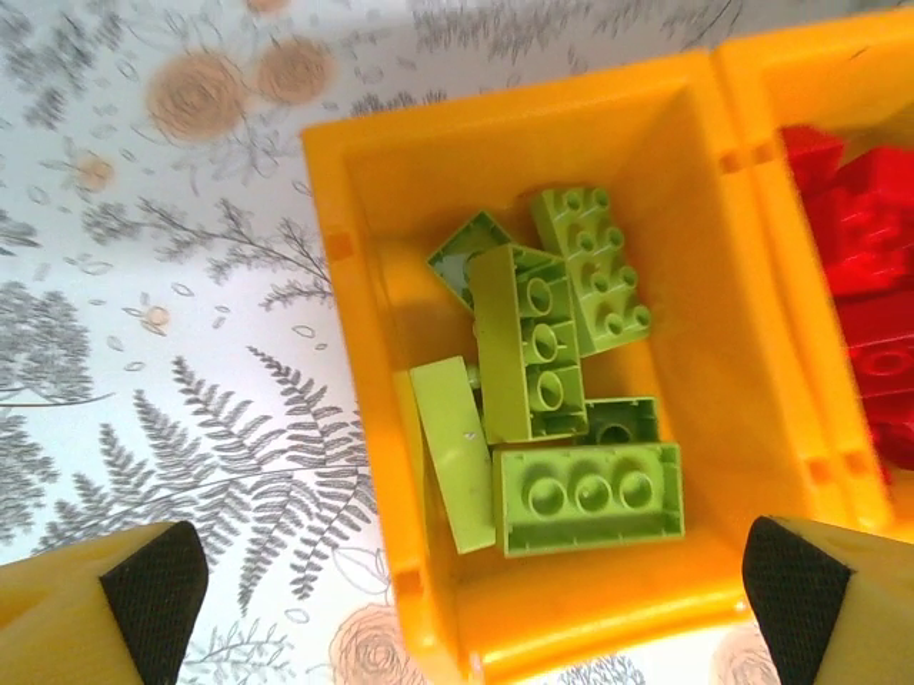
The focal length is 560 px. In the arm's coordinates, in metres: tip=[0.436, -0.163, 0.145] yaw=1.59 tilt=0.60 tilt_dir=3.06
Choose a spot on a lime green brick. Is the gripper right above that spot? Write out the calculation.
Lime green brick: at (449, 414)
Spot straight below the gripper: (452, 485)
Offset right in the image ≈ -0.001 m
Offset up in the image ≈ 0.024 m
Image right, in the arm's axes = (cos(yaw), sin(yaw)) = (cos(1.59), sin(1.59)) = (-0.019, 1.000)
Image up, in the arm's axes = (-sin(yaw), cos(yaw)) = (-1.000, -0.019)
Move = offset right × image right + offset up × image up = -0.001 × (-0.019, 1.000) + 0.024 × (-1.000, -0.019) = (-0.024, -0.001) m
Target = tip + move = (0.436, -0.163) + (-0.024, -0.001) = (0.412, -0.164) m
Length of the move = √((-0.024)² + (-0.001)²) = 0.024 m
Lined up (within 0.02 m)? 0.024 ≥ 0.02, so no
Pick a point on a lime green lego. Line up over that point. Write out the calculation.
Lime green lego: at (573, 217)
Spot straight below the gripper: (452, 485)
Offset right in the image ≈ 0.047 m
Offset up in the image ≈ 0.097 m
Image right, in the arm's axes = (cos(yaw), sin(yaw)) = (cos(1.59), sin(1.59)) = (-0.019, 1.000)
Image up, in the arm's axes = (-sin(yaw), cos(yaw)) = (-1.000, -0.019)
Move = offset right × image right + offset up × image up = 0.047 × (-0.019, 1.000) + 0.097 × (-1.000, -0.019) = (-0.098, 0.045) m
Target = tip + move = (0.436, -0.163) + (-0.098, 0.045) = (0.338, -0.118) m
Length of the move = √((-0.098)² + 0.045²) = 0.108 m
Lined up already (within 0.02 m)? 0.108 ≥ 0.02, so no
